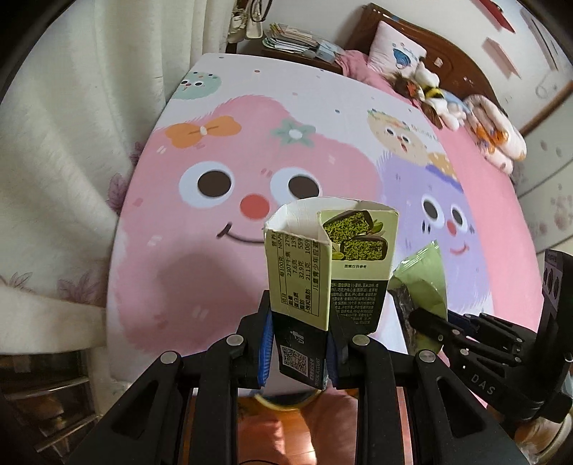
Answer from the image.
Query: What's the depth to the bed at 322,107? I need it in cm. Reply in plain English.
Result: From the lens, the bed at 322,107 is about 32.4 centimetres away.
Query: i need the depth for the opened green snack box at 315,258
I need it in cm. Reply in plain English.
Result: The opened green snack box at 315,258 lies at roughly 7.1 centimetres from the camera.
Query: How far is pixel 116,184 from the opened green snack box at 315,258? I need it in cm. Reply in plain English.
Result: From pixel 116,184 to the opened green snack box at 315,258 it is 24.3 centimetres.
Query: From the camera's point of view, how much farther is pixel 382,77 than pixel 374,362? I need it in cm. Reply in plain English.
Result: Seen from the camera, pixel 382,77 lies further off than pixel 374,362 by about 80.8 centimetres.
